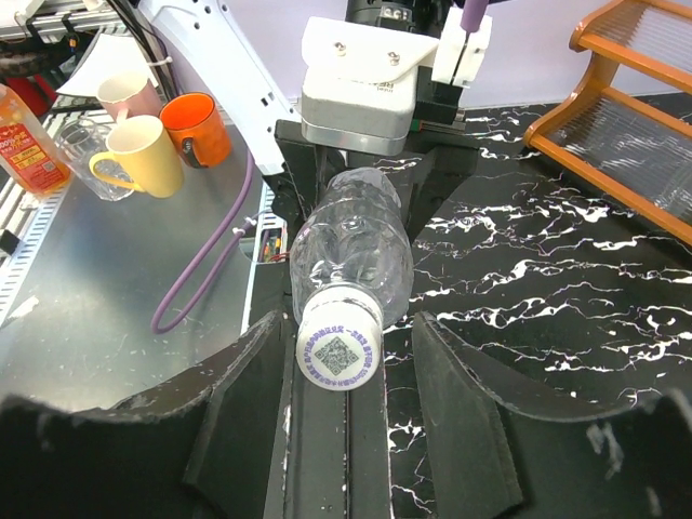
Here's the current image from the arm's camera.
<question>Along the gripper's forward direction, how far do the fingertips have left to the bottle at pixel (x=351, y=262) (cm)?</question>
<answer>Counting only the direction the gripper points, the bottle at pixel (x=351, y=262) is ahead of the jaw tips by 3.5 cm.</answer>
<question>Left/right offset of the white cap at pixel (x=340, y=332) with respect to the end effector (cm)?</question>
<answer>The arm's lateral step to align the jaws with the white cap at pixel (x=340, y=332) is 0.2 cm left.</answer>
